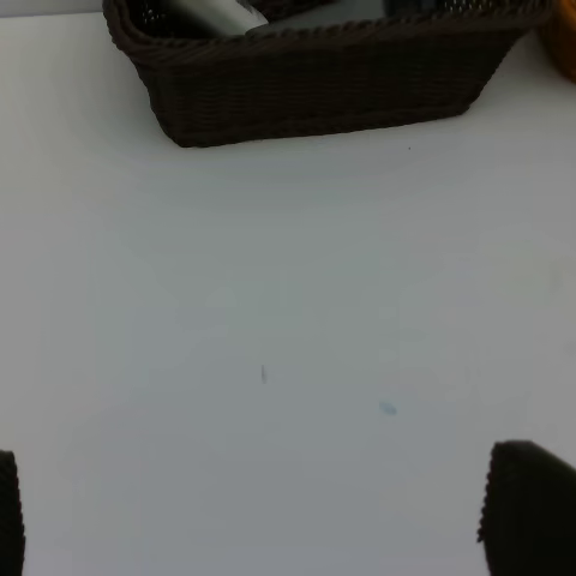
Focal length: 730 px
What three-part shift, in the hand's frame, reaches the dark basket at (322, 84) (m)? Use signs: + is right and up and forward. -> (+0.061, +0.011, +0.418)
